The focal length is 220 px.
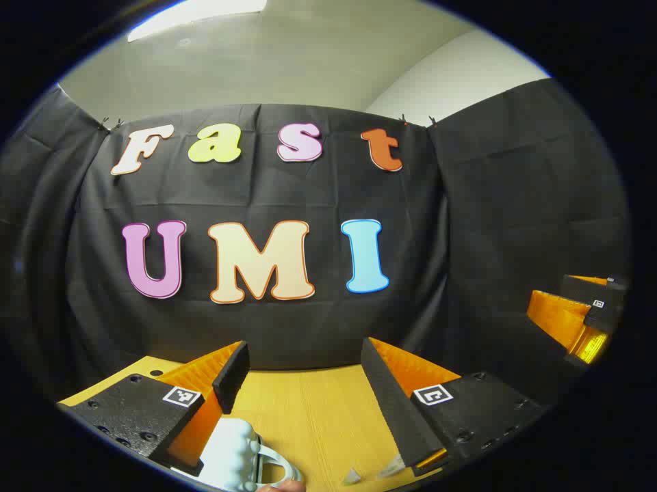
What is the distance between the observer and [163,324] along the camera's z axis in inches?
22.39

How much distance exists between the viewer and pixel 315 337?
671 millimetres

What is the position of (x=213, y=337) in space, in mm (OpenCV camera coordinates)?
(-381, 354, 602)

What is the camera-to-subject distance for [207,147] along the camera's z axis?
2.225 feet

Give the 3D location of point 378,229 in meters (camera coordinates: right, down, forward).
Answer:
(0.176, -0.067, 0.759)

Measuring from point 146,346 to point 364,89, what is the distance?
108.08 inches

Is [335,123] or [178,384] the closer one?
[178,384]

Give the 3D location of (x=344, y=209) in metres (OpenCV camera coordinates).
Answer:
(0.058, -0.146, 0.760)

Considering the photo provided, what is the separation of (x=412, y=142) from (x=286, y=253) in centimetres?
84.8

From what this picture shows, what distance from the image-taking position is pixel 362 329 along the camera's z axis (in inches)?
27.76

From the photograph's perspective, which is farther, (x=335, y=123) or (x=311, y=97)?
(x=311, y=97)

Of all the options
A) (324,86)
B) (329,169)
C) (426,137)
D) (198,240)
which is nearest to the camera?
(198,240)

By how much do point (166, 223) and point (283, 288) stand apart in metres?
0.481

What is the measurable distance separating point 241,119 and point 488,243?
1.174m

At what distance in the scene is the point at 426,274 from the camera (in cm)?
78.1

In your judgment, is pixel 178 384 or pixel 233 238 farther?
pixel 233 238

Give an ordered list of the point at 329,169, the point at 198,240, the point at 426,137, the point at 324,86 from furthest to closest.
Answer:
the point at 324,86 → the point at 426,137 → the point at 329,169 → the point at 198,240

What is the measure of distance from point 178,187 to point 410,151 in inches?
39.08

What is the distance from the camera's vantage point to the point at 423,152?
91.4cm

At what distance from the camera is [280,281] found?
664 mm

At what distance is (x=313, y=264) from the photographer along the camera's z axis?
2.281 feet

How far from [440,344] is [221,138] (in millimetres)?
1271

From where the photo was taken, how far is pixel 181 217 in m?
0.615
